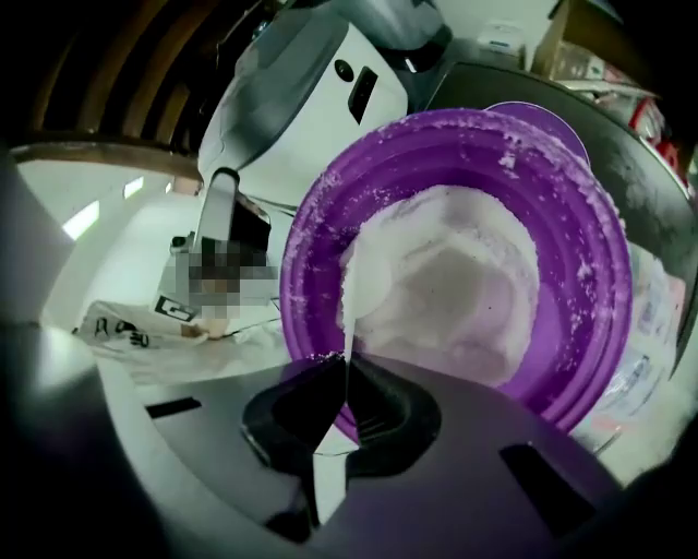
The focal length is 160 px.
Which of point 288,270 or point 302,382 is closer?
point 302,382

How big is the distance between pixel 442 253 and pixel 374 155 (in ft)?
0.24

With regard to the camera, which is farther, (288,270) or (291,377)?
(288,270)

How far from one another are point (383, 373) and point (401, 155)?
0.11 meters

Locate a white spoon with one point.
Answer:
(368, 275)

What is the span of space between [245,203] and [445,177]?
186 millimetres

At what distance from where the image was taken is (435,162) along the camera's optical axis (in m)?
0.07

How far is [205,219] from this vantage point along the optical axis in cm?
10.8

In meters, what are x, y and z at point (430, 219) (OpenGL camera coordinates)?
(0.055, 0.037, -0.102)

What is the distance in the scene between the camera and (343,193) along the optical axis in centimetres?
9.4

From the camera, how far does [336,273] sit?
13.7 cm

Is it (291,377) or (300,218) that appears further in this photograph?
(300,218)

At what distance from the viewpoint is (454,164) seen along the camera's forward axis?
0.07 m

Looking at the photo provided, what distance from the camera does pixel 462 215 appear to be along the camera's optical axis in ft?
0.29

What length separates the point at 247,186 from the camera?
323mm

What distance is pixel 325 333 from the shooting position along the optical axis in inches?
4.78

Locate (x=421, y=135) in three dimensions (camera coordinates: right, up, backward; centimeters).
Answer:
(3.3, 6.3, -5.8)

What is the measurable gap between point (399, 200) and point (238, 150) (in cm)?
30.5
